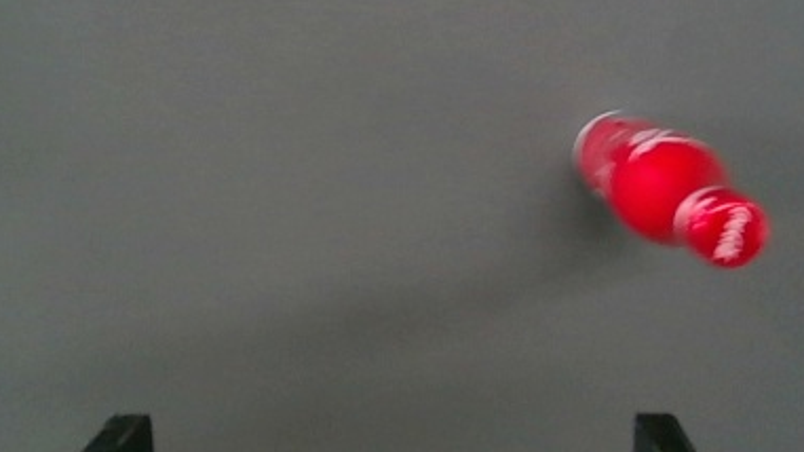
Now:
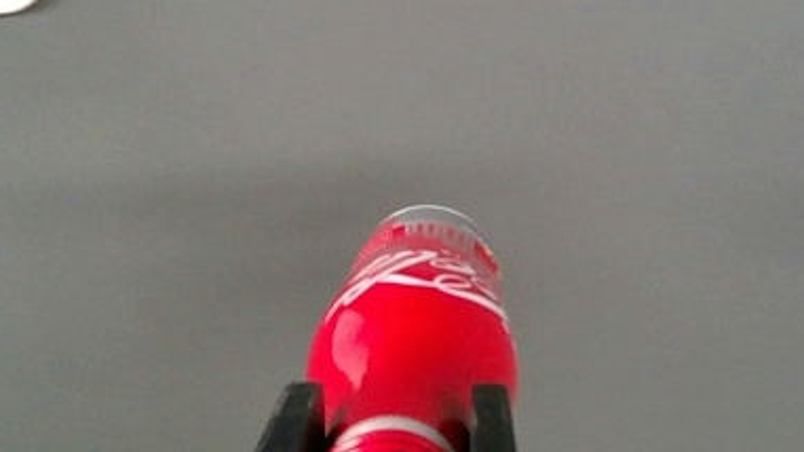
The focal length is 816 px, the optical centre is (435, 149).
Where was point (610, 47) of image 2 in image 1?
[569, 36]
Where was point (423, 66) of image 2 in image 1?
[368, 92]
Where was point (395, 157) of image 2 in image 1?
[355, 200]
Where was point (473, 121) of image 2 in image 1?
[435, 144]
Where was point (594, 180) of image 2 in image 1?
hidden
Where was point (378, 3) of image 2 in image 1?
[306, 30]
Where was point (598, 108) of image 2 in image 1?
[568, 106]
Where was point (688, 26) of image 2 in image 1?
out of view
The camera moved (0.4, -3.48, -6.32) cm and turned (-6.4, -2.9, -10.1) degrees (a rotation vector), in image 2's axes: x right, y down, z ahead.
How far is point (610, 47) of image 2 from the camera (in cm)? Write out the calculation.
Match in image 1: (569, 36)
Lens distortion: small
With the camera's turn undone = (569, 36) rotated by (6.4, 2.9, 10.1) degrees = (641, -30)
Disparity in y = -30 - 47 = -77 px
Pixels from centre = -30 - 149 = -179 px
Depth = (focal length * move down - pixels from centre * move ahead) / disparity = (816 * (-3.48) - (-179) * (-6.32)) / (-77) = (-2839.68 - 1131.28) / (-77) = -3970.96 / (-77) = 51.6 cm
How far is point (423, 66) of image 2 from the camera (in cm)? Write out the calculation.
Match in image 1: (368, 92)
Lens distortion: small
With the camera's turn undone = (368, 92) rotated by (6.4, 2.9, 10.1) degrees = (428, -7)
Disparity in y = -7 - 66 = -73 px
Pixels from centre = -7 - 149 = -156 px
Depth = (focal length * move down - pixels from centre * move ahead) / disparity = (816 * (-3.48) - (-156) * (-6.32)) / (-73) = (-2839.68 - 985.92) / (-73) = -3825.6 / (-73) = 52.4 cm
